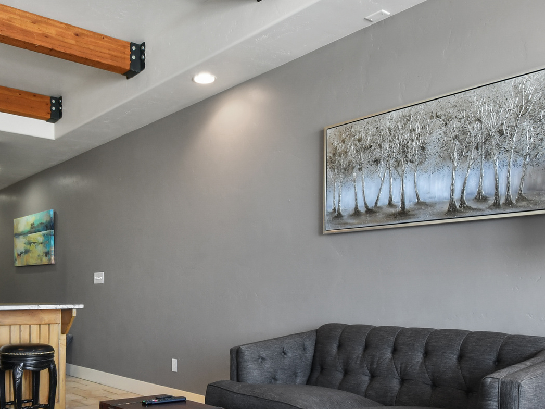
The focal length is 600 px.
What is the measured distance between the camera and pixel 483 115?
3.45 m

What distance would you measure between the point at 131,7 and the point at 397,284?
2.79m

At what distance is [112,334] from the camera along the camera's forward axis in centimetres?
633

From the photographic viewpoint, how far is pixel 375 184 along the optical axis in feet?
12.8

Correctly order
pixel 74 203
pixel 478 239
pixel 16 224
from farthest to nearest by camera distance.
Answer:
1. pixel 16 224
2. pixel 74 203
3. pixel 478 239

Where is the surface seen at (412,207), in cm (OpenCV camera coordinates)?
(81, 2, 372)

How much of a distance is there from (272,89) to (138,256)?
235 centimetres

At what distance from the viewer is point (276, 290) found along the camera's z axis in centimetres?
456

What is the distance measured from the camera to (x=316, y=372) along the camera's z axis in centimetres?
375

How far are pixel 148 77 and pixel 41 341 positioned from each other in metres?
2.36

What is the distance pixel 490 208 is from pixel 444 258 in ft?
1.30

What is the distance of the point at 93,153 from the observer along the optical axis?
689 centimetres

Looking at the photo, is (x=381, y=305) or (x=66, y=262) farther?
(x=66, y=262)

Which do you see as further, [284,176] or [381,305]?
[284,176]

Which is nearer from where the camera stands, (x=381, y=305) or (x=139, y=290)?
(x=381, y=305)

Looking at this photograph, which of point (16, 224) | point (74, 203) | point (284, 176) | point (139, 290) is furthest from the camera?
point (16, 224)

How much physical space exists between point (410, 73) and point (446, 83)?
0.26m

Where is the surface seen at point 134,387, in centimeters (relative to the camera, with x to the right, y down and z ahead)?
(-140, 186, 590)

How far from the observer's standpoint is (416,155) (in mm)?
3724

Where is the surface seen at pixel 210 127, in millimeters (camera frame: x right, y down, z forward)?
(-556, -665, 5329)

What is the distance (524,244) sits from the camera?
3.26m

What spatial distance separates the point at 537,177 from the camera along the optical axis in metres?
3.20

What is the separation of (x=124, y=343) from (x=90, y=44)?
3044mm
